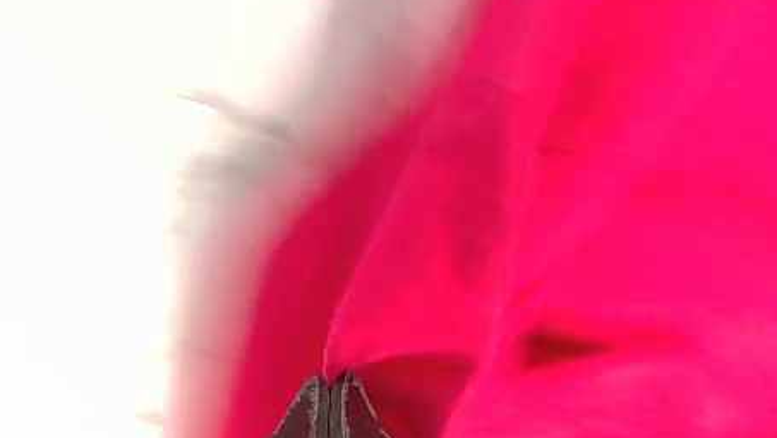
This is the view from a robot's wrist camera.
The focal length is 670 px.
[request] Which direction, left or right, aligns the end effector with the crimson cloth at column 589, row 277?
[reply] My answer: right.
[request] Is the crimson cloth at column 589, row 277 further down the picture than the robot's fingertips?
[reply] No.
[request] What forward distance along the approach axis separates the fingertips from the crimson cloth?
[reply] 6.0 centimetres from the fingertips.
